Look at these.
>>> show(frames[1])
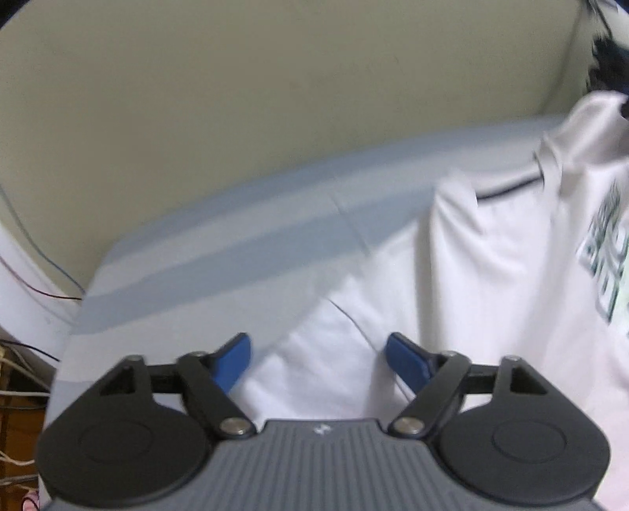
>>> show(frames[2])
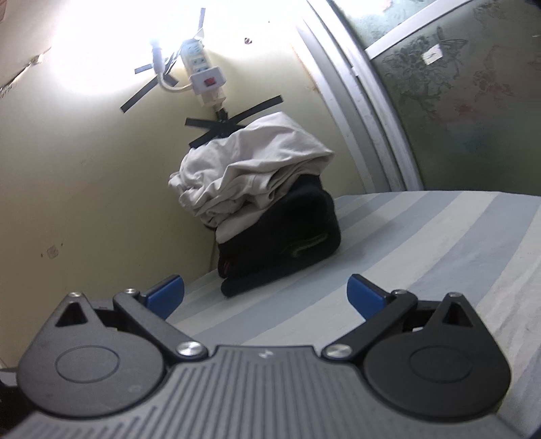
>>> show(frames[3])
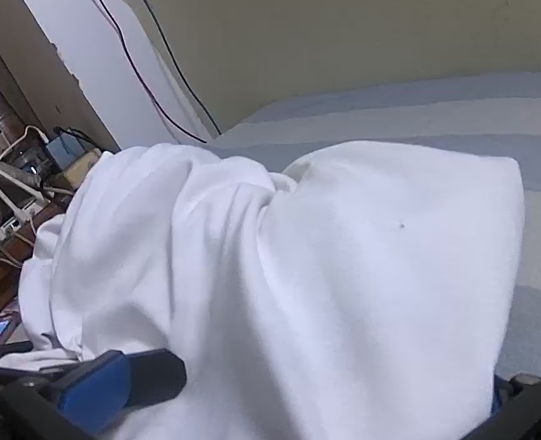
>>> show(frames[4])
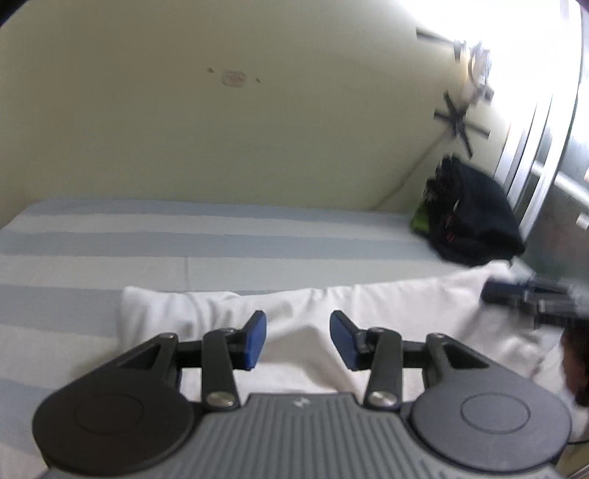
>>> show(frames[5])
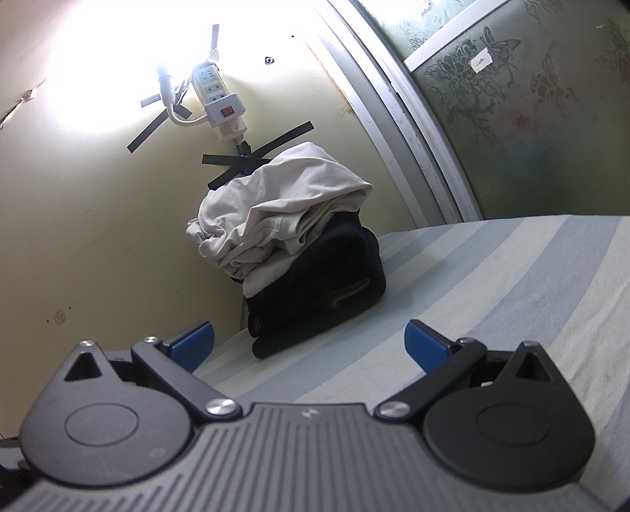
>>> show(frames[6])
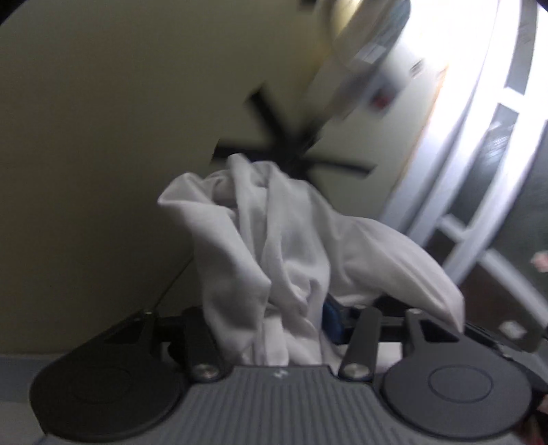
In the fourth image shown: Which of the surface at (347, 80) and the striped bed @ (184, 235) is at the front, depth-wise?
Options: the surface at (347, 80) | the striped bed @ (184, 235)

the striped bed @ (184, 235)

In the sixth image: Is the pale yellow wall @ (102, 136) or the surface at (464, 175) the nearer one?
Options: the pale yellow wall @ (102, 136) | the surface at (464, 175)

the pale yellow wall @ (102, 136)

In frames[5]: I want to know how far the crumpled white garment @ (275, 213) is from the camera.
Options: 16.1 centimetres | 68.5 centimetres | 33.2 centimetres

33.2 centimetres

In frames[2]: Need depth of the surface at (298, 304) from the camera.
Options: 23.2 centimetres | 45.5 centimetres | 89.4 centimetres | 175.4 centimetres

23.2 centimetres

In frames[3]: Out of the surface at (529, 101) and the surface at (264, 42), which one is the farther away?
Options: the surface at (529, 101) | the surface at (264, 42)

the surface at (264, 42)

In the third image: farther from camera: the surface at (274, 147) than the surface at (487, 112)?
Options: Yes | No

Yes

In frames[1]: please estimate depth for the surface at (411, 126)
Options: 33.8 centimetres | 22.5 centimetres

33.8 centimetres

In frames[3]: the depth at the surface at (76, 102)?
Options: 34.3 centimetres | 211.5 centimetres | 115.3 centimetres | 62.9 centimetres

62.9 centimetres

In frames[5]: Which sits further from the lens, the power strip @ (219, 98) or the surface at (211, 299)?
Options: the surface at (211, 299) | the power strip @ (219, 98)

the surface at (211, 299)

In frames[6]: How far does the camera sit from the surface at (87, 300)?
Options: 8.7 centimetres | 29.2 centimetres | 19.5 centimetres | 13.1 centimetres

19.5 centimetres

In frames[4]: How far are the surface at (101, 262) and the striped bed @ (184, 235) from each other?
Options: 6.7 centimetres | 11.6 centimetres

11.6 centimetres

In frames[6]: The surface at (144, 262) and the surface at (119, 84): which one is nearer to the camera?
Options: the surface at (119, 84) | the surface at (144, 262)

the surface at (119, 84)

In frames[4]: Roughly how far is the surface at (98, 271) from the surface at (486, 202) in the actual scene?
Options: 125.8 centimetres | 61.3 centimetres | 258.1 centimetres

61.3 centimetres

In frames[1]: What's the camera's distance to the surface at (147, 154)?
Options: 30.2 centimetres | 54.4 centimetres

30.2 centimetres

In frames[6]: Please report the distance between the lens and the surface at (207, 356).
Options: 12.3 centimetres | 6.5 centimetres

6.5 centimetres

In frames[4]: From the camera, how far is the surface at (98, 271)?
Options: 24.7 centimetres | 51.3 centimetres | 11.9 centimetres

24.7 centimetres

